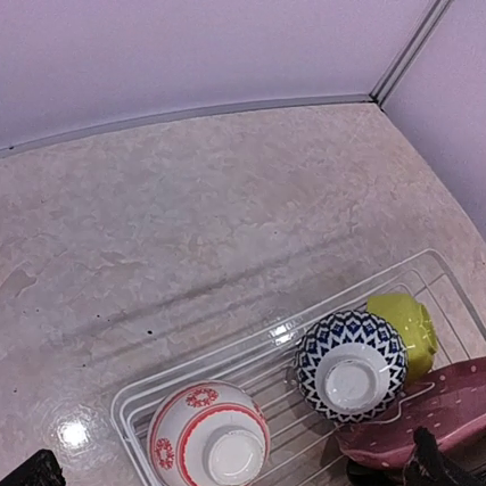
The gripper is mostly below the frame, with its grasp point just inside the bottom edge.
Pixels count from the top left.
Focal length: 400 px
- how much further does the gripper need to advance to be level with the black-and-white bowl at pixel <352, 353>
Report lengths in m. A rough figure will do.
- approx. 0.21 metres
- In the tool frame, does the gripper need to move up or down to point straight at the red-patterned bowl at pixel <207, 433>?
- down
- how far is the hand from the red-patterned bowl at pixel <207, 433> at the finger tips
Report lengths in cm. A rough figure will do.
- approx. 21 centimetres
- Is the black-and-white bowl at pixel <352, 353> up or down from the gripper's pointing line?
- down
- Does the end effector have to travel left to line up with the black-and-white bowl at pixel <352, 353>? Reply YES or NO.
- NO
